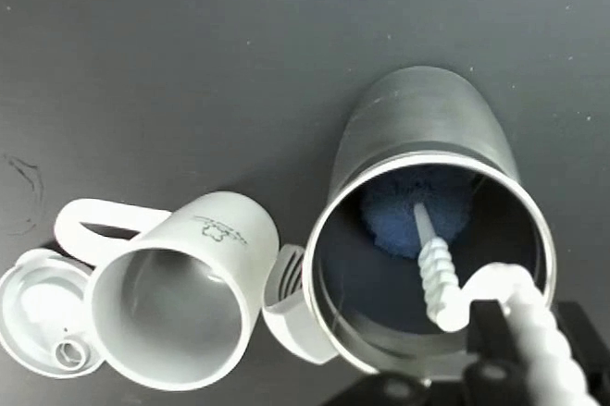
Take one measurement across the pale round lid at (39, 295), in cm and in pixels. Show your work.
True span ≈ 9.3 cm
Endpoints: (33, 250), (52, 377)
Span in pixels = √((52 - 33)² + (377 - 250)²) = 128 px
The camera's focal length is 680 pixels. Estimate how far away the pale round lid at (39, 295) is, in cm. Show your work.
Depth = focal length · true span / span in pixels = 680 · 9.3 / 128 = 49.4 cm
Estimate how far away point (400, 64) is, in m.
0.423
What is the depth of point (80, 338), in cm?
47.7
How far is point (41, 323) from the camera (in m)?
0.476
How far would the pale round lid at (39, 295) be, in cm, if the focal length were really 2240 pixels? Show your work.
Depth = focal length · true span / span in pixels = 2240 · 9.3 / 128 = 162.8 cm
